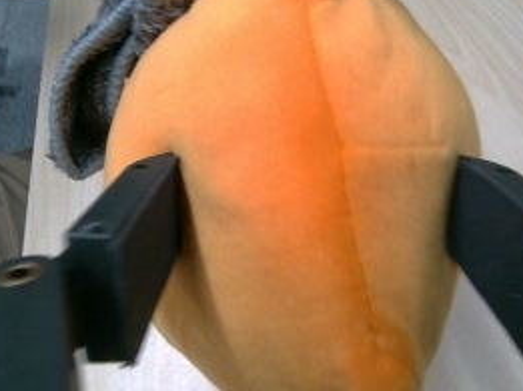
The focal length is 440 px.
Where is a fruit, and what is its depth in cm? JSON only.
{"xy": [299, 159], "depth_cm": 8.1}
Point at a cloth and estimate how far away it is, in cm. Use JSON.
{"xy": [97, 101], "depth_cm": 14.6}
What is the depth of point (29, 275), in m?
0.061
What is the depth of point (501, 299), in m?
0.077
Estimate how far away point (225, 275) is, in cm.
8.1
